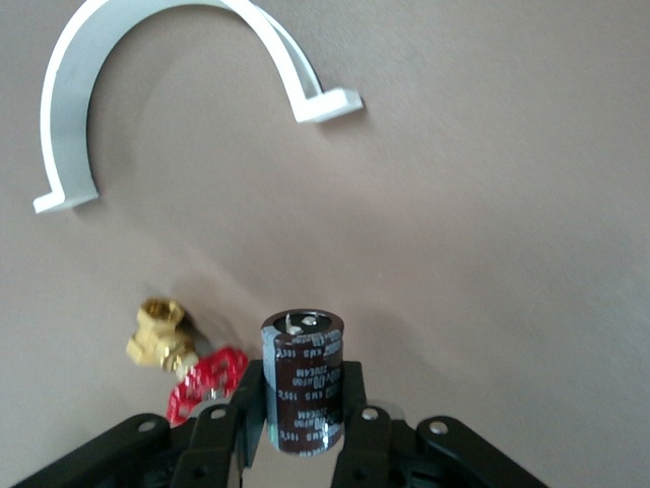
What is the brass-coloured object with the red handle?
It is a brass valve with a red hand wheel.

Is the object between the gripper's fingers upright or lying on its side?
Upright

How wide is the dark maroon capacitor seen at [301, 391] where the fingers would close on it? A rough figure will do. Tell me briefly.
Approximately 1 in.

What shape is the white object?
A curved arch with flat feet at its ends

